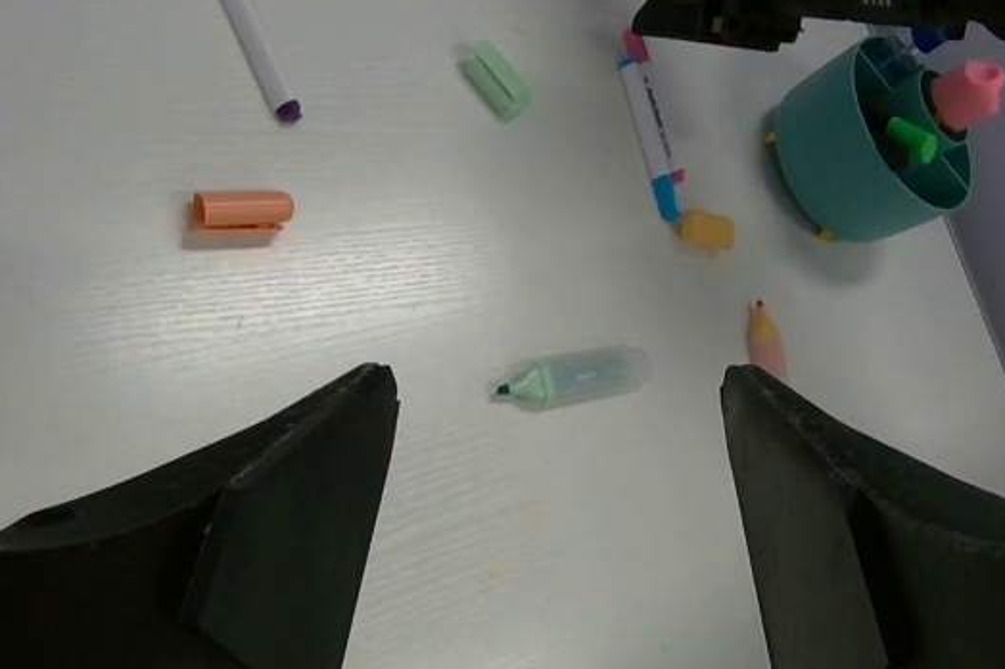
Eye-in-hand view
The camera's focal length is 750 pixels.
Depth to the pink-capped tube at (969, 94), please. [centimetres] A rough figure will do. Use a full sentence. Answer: Along the camera's viewing axis, the pink-capped tube at (969, 94) is 51cm out.
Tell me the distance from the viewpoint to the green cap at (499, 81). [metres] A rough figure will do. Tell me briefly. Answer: The depth of the green cap at (499, 81) is 0.45m.
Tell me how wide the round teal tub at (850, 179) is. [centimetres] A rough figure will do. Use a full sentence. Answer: The true width of the round teal tub at (850, 179) is 12cm.
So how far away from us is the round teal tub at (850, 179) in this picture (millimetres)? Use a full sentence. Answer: Measured from the camera, the round teal tub at (850, 179) is 540mm away.
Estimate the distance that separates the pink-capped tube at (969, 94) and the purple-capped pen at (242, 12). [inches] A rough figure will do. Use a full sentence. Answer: The pink-capped tube at (969, 94) and the purple-capped pen at (242, 12) sit about 18in from each other.
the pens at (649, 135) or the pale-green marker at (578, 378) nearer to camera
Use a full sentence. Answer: Looking at the pens at (649, 135) and the pale-green marker at (578, 378), what sits nearer the lens is the pale-green marker.
